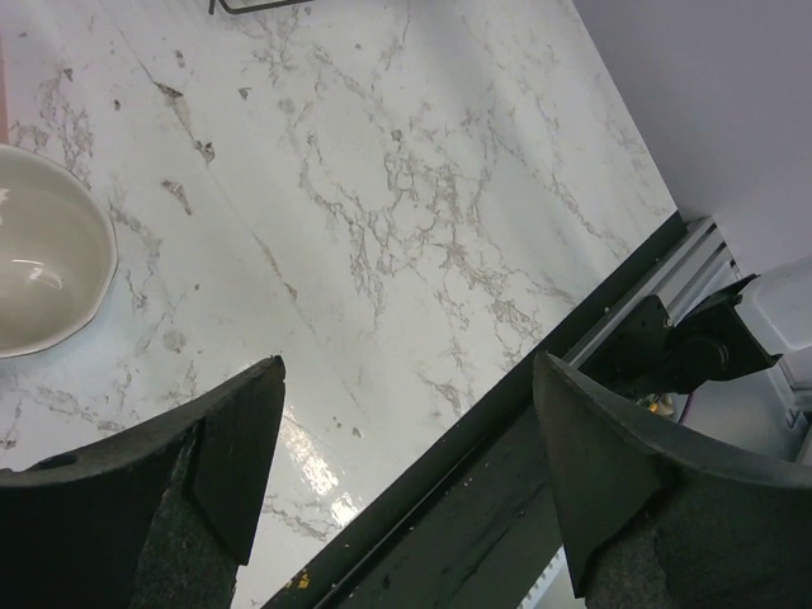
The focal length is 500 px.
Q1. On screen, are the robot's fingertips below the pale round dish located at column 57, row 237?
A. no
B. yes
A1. B

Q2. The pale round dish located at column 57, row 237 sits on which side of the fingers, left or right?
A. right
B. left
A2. B

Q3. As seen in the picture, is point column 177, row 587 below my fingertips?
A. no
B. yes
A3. B

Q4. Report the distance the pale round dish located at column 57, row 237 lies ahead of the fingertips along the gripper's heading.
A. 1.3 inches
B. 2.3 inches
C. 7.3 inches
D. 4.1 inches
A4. D

